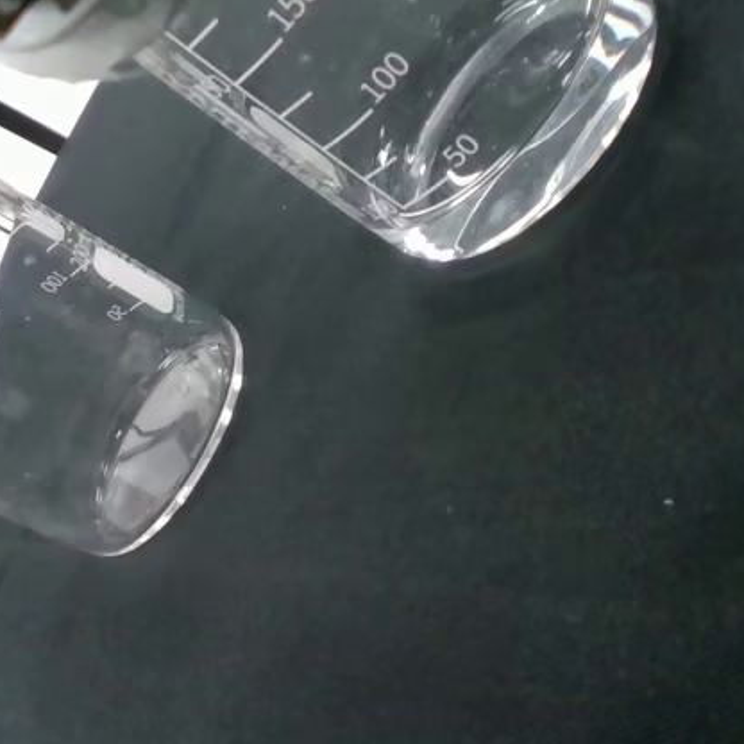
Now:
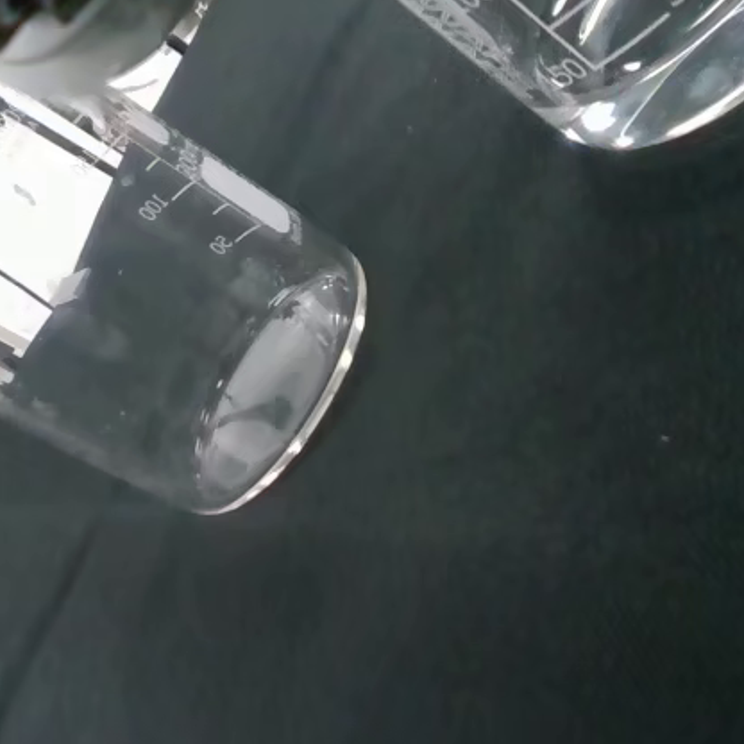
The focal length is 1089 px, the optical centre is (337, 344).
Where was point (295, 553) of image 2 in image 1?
[178, 591]
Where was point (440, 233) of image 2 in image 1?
[306, 310]
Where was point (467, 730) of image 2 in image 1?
[297, 740]
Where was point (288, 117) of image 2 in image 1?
[190, 177]
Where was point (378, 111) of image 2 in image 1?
[264, 186]
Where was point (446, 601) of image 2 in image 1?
[289, 635]
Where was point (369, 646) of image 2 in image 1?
[230, 672]
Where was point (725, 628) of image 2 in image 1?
[473, 660]
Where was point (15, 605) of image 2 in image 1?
out of view
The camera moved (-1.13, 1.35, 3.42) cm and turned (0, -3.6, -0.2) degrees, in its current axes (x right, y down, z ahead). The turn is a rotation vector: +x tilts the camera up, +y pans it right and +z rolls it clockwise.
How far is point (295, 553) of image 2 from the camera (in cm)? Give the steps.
In image 1: (178, 591)
Lens distortion: small
With the camera's turn undone = (178, 591) rotated by (0, 3.6, 0.2) degrees = (246, 589)
Parallax in x = 246 - 295 = -49 px
Pixels from centre = 246 - 337 = -91 px
Depth = (focal length * move right - pixels from centre * move ahead) / parallax = (1089 * (-1.13) - (-91) * 3.42) / (-49) = (-1230.57 - (-311.22)) / (-49) = -919.35 / (-49) = 18.8 cm
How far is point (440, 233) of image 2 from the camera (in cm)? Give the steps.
In image 1: (306, 310)
Lens distortion: small
With the camera's turn undone = (306, 310) rotated by (0, 3.6, 0.2) degrees = (375, 310)
Parallax in y = 310 - 233 = 77 px
Pixels from centre = 310 - 344 = -34 px
Depth = (focal length * move down - pixels from centre * move ahead) / parallax = (1089 * 1.35 - (-34) * 3.42) / 77 = (1470.15 - (-116.28)) / 77 = 1586.43 / 77 = 20.6 cm
